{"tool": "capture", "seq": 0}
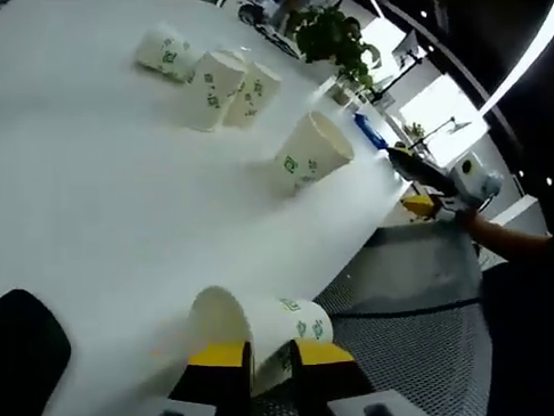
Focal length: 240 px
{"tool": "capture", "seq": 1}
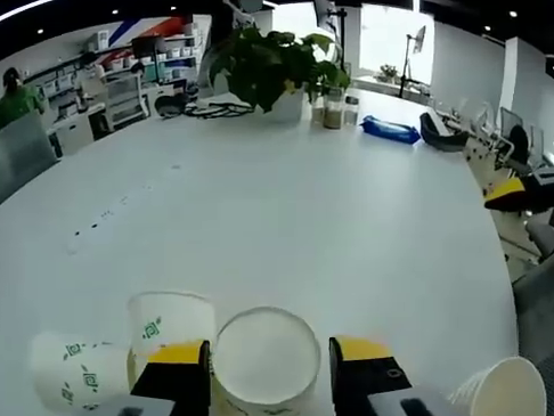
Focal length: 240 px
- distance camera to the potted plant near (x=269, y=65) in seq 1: 51.1 centimetres.
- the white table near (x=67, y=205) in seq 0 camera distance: 13.3 centimetres.
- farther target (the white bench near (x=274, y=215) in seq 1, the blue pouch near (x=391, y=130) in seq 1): The blue pouch.
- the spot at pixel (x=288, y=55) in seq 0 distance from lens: 89.8 centimetres.
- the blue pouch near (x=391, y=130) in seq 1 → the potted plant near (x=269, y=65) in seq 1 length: 37.6 centimetres.
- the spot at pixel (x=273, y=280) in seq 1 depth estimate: 23.3 centimetres.
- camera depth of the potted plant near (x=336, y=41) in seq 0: 66.3 centimetres.
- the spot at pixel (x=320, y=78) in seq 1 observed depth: 59.1 centimetres.
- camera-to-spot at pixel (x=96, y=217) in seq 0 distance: 14.6 centimetres.
